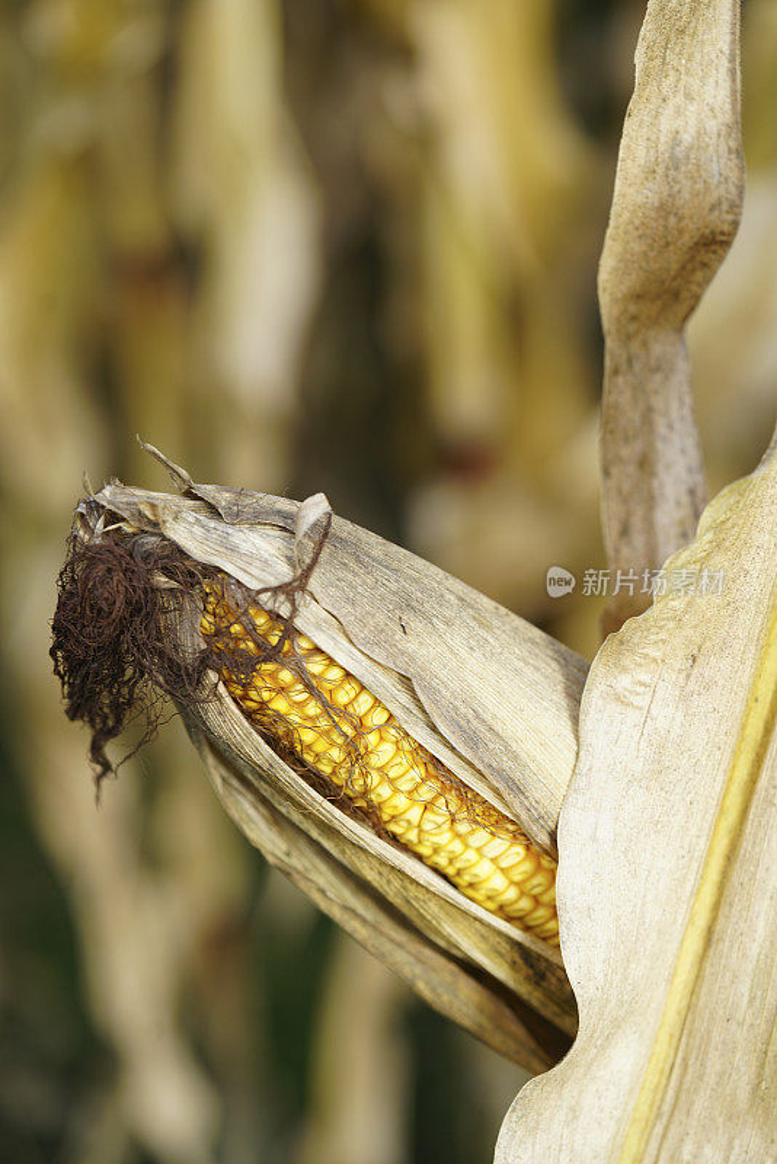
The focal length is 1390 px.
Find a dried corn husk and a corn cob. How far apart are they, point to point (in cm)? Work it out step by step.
Dried corn husk: at (437, 699), depth ~ 36.7 cm
Corn cob: at (381, 766), depth ~ 37.6 cm
Offset across the image ~ 2.4 cm
Depth offset = 37.6 - 36.7 = 0.9 cm
Distance = sqrt(offset across the image**2 + depth offset**2) = sqrt(2.4**2 + 0.9**2) = 2.6 cm
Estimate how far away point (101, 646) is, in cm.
38.9
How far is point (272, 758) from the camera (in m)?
0.37
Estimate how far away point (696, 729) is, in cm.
36.6
